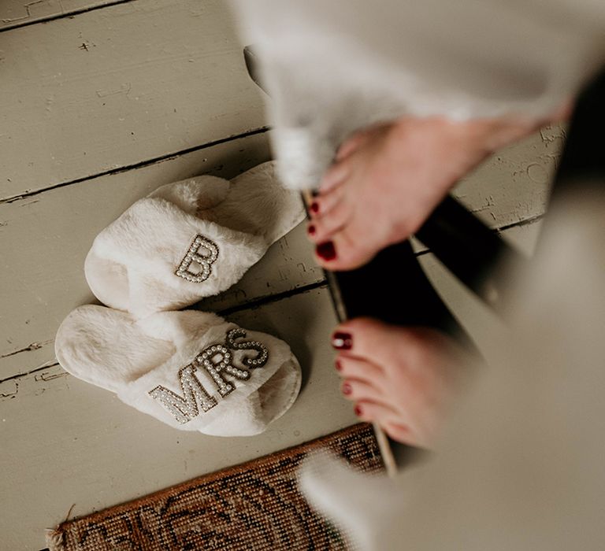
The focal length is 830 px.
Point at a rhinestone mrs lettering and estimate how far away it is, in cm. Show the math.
Pixel: (215, 370)
Edges: (166, 409), (257, 342)
Span in pixels = √((257 − 166)² + (409 − 342)²) = 113 px
Real span ≈ 12.0 cm
Distance from the camera = focal length × real span ÷ span in pixels = 830 × 12.0 ÷ 113 = 88.1 cm
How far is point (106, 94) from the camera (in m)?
0.98
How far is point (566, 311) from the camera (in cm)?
58.1
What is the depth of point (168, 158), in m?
0.97
